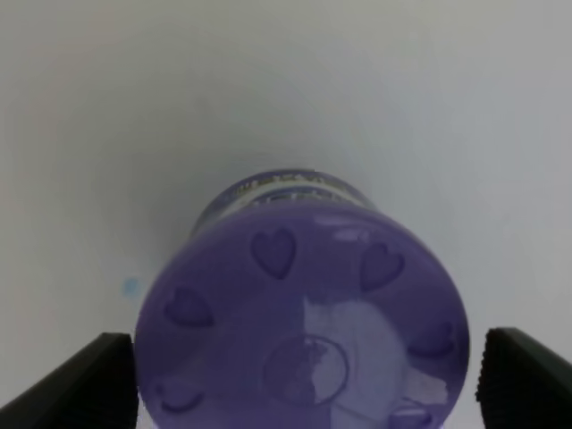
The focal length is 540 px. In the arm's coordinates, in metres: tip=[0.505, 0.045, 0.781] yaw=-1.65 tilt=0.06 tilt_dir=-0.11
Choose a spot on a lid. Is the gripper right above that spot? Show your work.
Lid: at (303, 385)
Spot straight below the gripper: (305, 350)
Offset right in the image ≈ -0.001 m
Offset up in the image ≈ -0.001 m
Image right, in the arm's axes = (cos(yaw), sin(yaw)) = (cos(-1.65), sin(-1.65)) = (-0.079, -0.997)
Image up, in the arm's axes = (-sin(yaw), cos(yaw)) = (0.997, -0.079)
Move = offset right · image right + offset up · image up = -0.001 · (-0.079, -0.997) + (-0.001) · (0.997, -0.079) = (-0.001, 0.001) m
Goal = tip + move = (0.505, 0.045) + (-0.001, 0.001) = (0.504, 0.046) m
Length of the move = √((-0.001)² + 0.001²) = 0.001 m
Lined up (within 0.02 m)? 0.001 < 0.02, so yes
